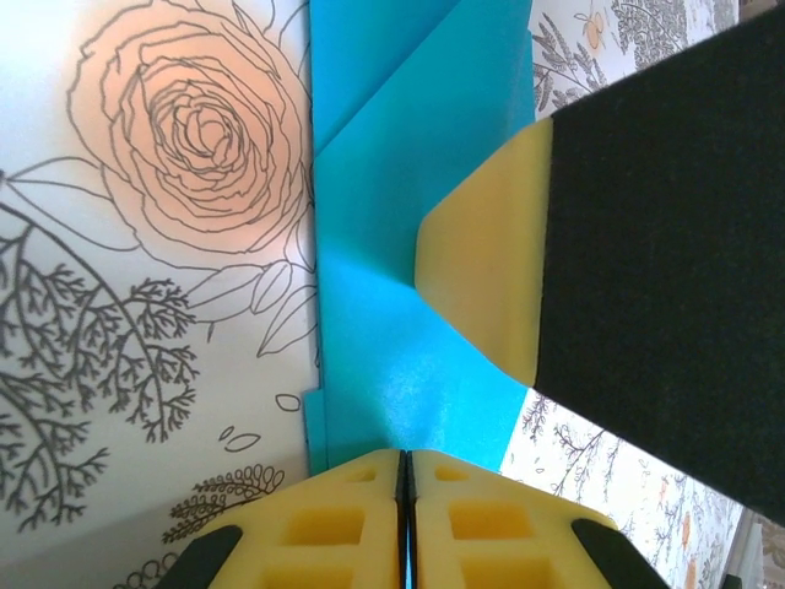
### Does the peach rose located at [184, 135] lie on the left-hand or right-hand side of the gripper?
left

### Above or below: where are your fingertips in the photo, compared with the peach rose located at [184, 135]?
below

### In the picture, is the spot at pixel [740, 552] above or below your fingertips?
below

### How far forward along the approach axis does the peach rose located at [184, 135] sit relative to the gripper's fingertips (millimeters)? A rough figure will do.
6 mm

